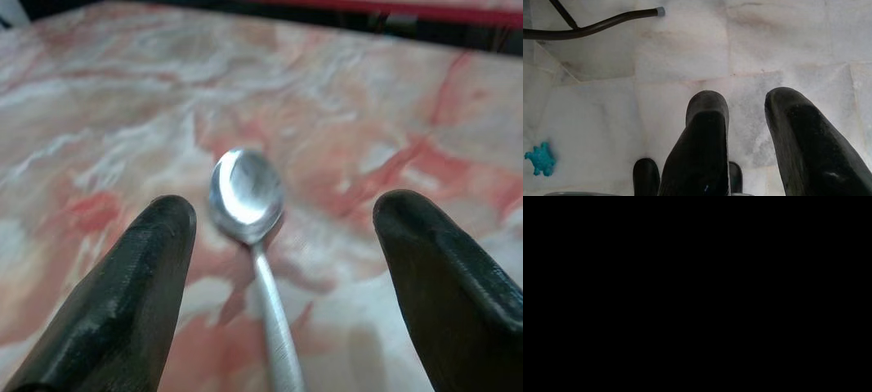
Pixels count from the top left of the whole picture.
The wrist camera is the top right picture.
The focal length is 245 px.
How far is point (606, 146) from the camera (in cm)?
66.0
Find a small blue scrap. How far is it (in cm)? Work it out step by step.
Location: (540, 159)
Edge pixels: (535, 146), (549, 176)
Size in the image = sqrt((549 - 535)^2 + (176 - 146)^2) = 33 px
Actual size: about 9.0 cm
Distance = focal length * actual size / size in the image = 245 * 9.0 / 33 = 66.8 cm
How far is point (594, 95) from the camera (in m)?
0.683
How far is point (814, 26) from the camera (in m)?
0.669
